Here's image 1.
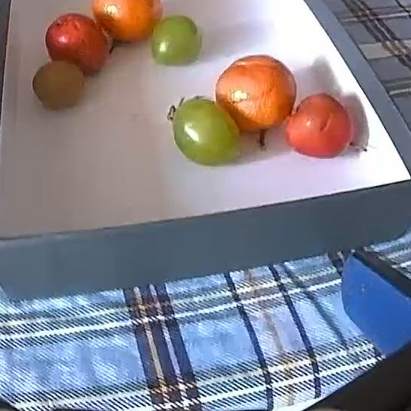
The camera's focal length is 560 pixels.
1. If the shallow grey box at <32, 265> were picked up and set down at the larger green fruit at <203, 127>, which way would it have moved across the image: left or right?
right
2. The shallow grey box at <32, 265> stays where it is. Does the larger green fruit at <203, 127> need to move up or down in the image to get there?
down
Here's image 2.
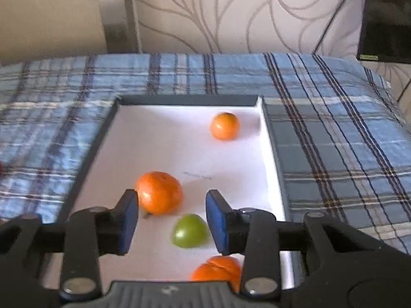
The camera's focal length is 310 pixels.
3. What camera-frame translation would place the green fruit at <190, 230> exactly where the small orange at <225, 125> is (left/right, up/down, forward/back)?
right by 0.043 metres, up by 0.076 metres, forward by 0.107 metres
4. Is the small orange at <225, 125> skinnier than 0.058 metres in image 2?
yes
